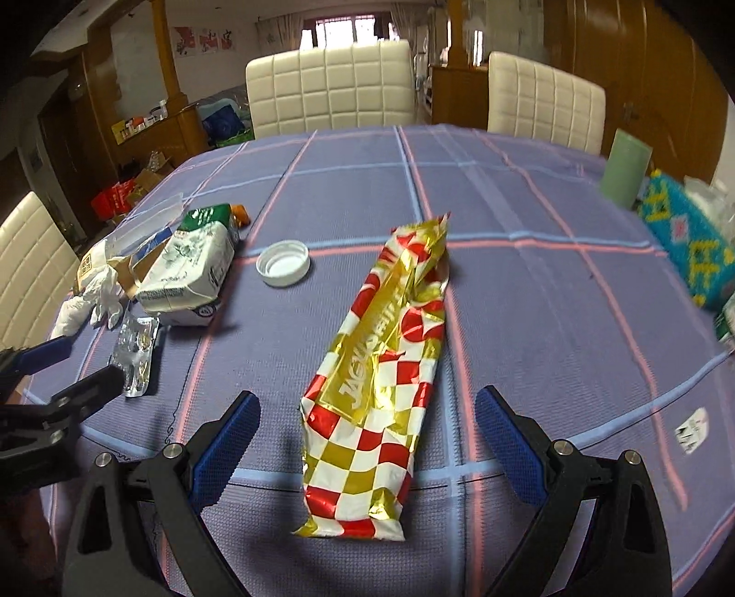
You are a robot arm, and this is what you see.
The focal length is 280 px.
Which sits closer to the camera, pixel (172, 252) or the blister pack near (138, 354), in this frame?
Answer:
blister pack near (138, 354)
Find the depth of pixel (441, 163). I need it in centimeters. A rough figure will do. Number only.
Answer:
32
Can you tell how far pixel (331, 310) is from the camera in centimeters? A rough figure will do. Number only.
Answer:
18
